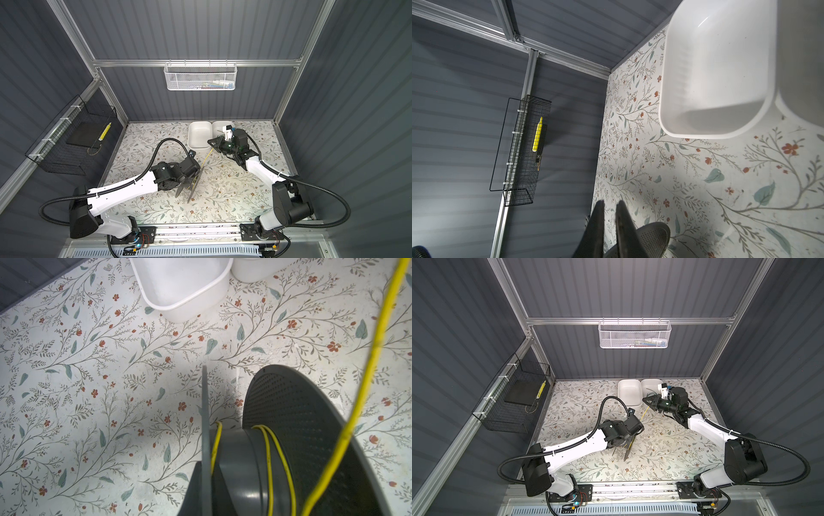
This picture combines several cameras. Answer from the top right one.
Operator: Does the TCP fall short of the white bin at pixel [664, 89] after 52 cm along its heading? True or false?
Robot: false
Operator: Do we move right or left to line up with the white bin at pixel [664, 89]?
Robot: right
